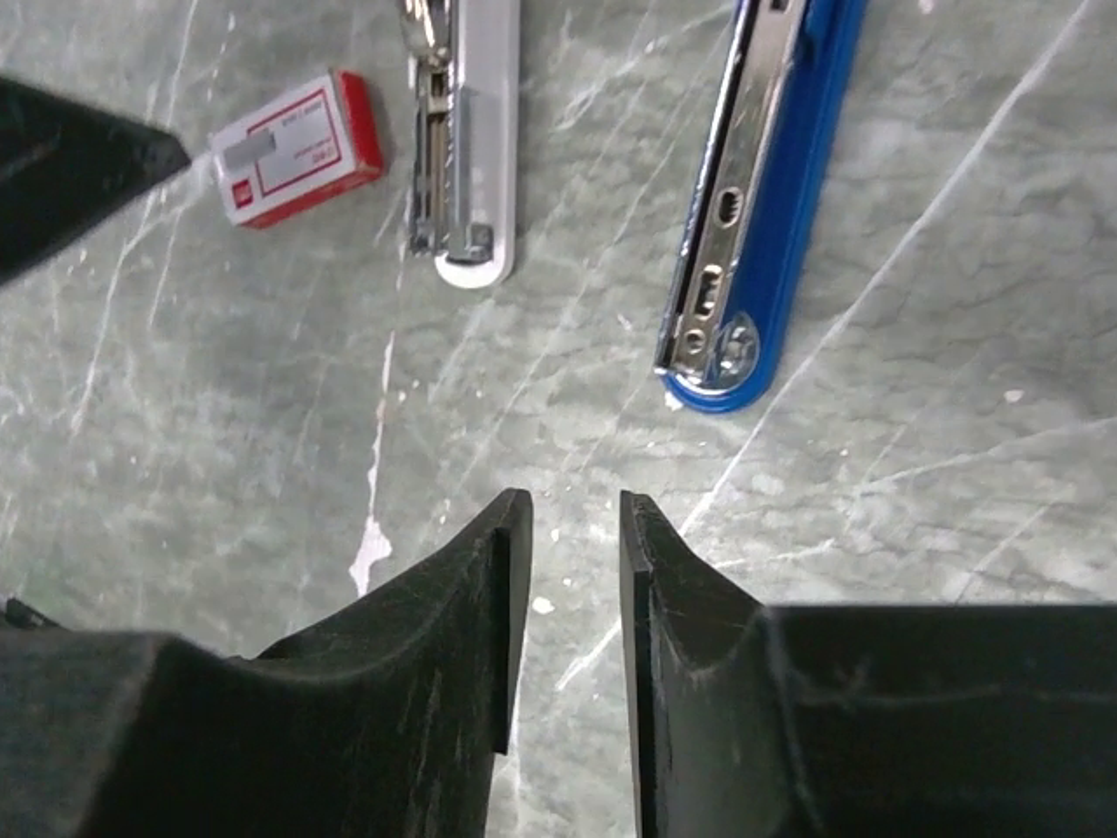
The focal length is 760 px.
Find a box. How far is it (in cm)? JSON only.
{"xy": [294, 151], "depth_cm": 28.0}
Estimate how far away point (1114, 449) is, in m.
0.198
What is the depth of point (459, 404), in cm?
28.4
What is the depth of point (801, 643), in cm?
3.5
